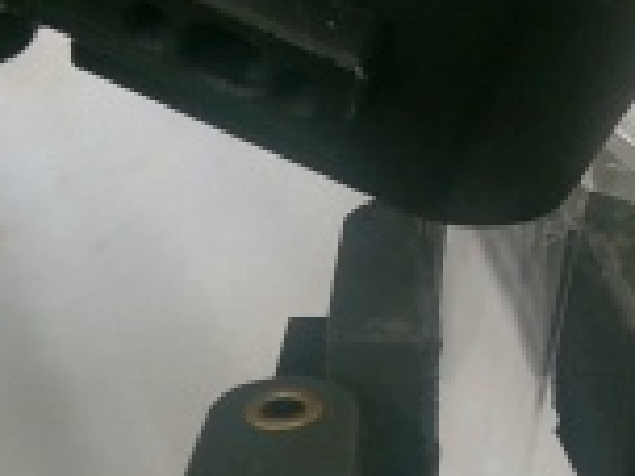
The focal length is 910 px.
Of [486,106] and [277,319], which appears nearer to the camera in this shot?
[486,106]

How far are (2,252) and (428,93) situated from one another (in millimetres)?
194

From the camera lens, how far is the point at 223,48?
67mm

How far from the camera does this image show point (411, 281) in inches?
3.19

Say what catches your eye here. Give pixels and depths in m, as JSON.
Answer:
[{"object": "tube", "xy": [495, 407], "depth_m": 0.091}]

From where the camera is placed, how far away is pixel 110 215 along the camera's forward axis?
24.0 cm

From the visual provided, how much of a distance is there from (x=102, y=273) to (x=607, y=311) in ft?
0.552

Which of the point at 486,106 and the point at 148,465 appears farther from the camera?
the point at 148,465

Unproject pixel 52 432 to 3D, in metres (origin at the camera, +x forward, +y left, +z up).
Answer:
(0.202, 0.056, -0.042)

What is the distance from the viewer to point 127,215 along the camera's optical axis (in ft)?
0.784

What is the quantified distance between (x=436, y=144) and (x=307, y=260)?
15.6 cm

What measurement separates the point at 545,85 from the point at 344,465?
0.030 metres

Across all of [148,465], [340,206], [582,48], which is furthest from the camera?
[340,206]

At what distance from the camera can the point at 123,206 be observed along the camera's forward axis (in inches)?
9.47

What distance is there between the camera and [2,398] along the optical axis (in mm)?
209

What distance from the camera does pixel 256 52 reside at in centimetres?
6.6

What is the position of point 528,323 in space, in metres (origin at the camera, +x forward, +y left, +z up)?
(0.084, -0.020, -0.008)

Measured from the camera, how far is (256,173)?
0.794 feet
